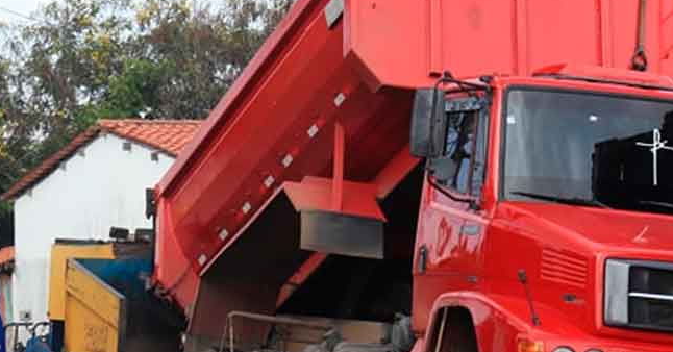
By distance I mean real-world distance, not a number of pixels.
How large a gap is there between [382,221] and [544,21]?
1826mm

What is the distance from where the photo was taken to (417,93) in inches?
411

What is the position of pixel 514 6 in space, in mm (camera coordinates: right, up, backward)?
(1132, 1078, -11630)

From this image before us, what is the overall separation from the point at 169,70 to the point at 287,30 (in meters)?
33.5

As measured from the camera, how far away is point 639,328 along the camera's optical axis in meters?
9.21

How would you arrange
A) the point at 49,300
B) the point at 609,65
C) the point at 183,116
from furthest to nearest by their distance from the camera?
the point at 183,116
the point at 49,300
the point at 609,65

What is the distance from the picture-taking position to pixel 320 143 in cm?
1239

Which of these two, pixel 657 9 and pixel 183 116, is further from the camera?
pixel 183 116

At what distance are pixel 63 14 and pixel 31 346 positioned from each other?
100ft

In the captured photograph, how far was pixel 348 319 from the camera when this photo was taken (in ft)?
43.4

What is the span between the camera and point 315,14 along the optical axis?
39.6 feet

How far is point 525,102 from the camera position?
10274mm

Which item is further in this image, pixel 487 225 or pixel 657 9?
pixel 657 9

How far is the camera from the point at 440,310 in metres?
10.3

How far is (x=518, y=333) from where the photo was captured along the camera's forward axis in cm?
926

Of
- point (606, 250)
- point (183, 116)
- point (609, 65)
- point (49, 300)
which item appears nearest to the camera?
point (606, 250)

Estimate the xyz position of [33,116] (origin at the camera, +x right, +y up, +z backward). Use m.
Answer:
(-7.85, 1.56, -46.79)

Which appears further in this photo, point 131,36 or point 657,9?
point 131,36

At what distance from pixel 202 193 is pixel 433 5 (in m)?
3.55

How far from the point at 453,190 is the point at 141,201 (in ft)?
83.7

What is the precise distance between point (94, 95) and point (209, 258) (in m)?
33.8

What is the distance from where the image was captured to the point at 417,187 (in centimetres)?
1215

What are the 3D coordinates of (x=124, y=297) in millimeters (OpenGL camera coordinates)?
(-1849, -1058, -15708)
